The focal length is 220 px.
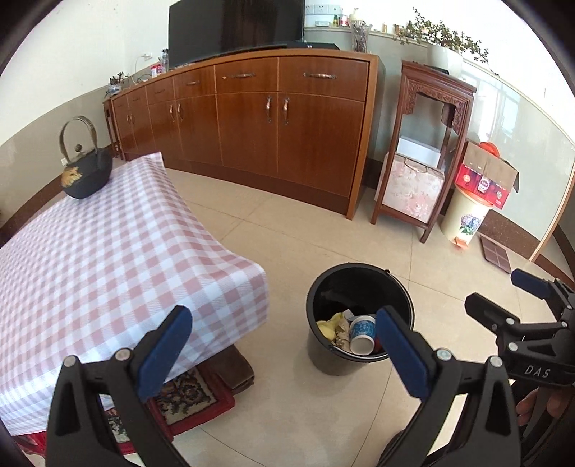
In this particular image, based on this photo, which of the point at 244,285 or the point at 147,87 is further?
the point at 147,87

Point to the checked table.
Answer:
(107, 251)

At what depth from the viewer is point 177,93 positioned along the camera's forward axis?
1016 millimetres

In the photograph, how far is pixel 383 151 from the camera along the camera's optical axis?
1.114 m

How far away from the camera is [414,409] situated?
1.346 feet

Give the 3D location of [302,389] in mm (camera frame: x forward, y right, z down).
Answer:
(494, 56, 387)

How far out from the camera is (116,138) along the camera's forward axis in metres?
1.683

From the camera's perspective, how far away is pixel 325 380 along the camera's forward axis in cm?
51.2

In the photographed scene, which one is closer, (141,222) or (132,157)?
(141,222)

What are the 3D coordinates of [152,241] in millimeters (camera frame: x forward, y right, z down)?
(235, -157, -4)

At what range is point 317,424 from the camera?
419 millimetres

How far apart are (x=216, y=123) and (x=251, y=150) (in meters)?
0.274

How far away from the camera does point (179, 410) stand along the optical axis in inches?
13.92

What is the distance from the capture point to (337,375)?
1.664 feet

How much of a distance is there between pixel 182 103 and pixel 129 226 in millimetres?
1230

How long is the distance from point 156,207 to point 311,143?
0.789 m

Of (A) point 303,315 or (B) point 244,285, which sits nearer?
(B) point 244,285

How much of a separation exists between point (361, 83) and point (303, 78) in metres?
0.241
